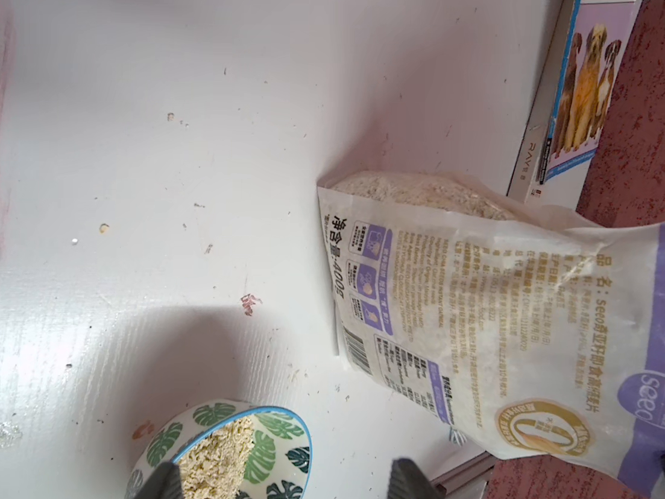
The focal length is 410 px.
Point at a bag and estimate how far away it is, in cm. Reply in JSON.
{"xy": [589, 343], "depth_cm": 18.0}
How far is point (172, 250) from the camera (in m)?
0.219
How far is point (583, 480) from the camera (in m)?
0.632
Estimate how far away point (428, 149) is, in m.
0.342
